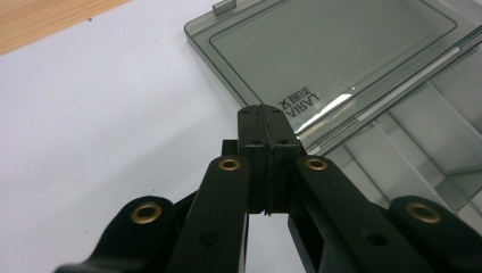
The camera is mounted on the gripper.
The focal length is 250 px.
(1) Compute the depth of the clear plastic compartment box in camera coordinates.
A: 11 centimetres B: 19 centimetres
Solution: B
